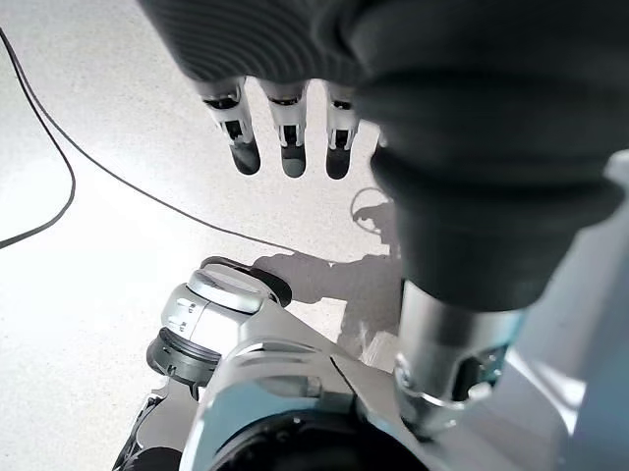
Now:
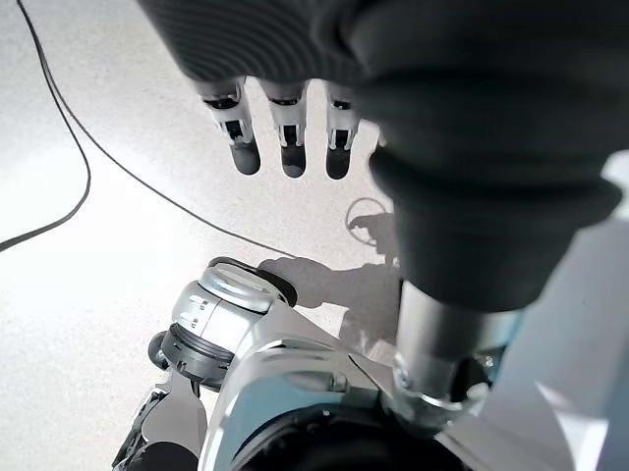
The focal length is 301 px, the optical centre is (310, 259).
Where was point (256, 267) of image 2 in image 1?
[249, 265]
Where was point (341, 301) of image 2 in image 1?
[339, 295]
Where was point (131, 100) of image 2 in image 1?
[109, 105]
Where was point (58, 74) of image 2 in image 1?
[34, 84]
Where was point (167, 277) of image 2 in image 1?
[160, 281]
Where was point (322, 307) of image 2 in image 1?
[320, 302]
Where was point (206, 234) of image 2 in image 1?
[198, 233]
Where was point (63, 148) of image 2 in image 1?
[45, 159]
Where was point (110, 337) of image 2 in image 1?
[108, 345]
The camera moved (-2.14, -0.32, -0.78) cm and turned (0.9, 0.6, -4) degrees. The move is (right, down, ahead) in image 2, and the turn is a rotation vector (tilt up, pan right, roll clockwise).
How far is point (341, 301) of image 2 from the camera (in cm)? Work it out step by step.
Same point in image 1: (339, 295)
Lens distortion: small
Corrected for the turn = (339, 295) rotated by (-0.9, -0.6, 4) degrees = (333, 302)
Disparity in x = 333 - 341 = -8 px, too small to triangulate
Depth by eye ≈ 72.2 cm
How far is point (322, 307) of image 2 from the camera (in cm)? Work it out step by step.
Same point in image 1: (320, 302)
Lens distortion: small
Corrected for the turn = (320, 302) rotated by (-0.9, -0.6, 4) degrees = (314, 307)
Disparity in x = 314 - 322 = -8 px, too small to triangulate
Depth by eye ≈ 71.1 cm
